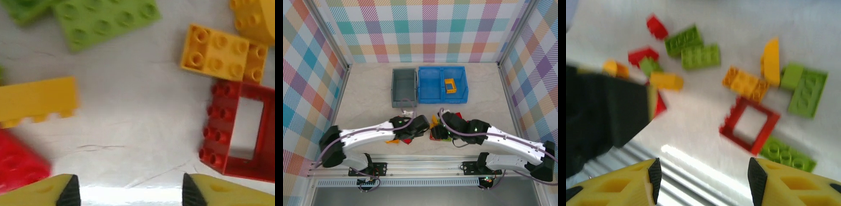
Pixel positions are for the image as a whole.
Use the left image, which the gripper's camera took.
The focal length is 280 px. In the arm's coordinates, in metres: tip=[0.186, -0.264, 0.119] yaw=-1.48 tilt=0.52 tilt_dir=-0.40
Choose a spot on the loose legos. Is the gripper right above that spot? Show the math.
Loose legos: pixel (107, 13)
Going straight down, the gripper lands at: (89, 133)
Gap right in the image ~ 0.009 m
Gap up in the image ~ 0.079 m
Image right, in the arm's axes = (cos(yaw), sin(yaw)) = (cos(-1.48), sin(-1.48)) = (0.091, -0.996)
Image up, in the arm's axes = (-sin(yaw), cos(yaw)) = (0.996, 0.091)
Move = gap right * image right + gap up * image up = 0.009 * (0.091, -0.996) + 0.079 * (0.996, 0.091) = (0.080, -0.002) m
Target = tip + move = (0.186, -0.264) + (0.080, -0.002) = (0.266, -0.266) m
Distance to move = sqrt(0.080**2 + (-0.002)**2) = 0.080 m
Lined up (within 0.02 m)? 0.080 >= 0.02, so no
